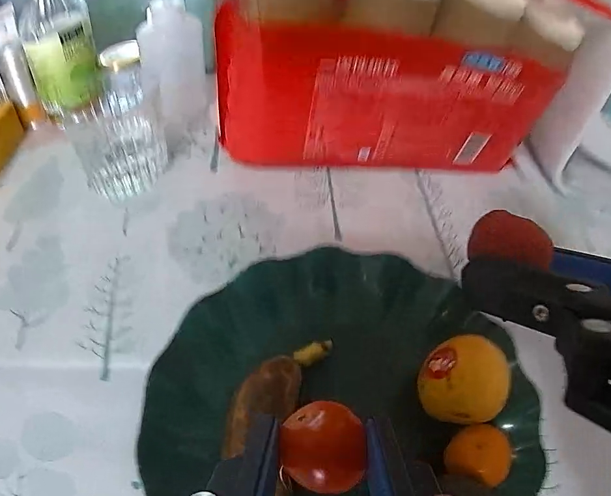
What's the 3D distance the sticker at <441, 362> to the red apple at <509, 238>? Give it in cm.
10.5 cm

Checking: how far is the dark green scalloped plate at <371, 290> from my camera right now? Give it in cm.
26.1 cm

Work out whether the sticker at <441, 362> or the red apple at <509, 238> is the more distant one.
the sticker

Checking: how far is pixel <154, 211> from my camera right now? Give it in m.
0.310 m

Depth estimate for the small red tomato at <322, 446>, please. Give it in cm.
10.3 cm

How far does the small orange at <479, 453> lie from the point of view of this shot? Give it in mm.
182 mm

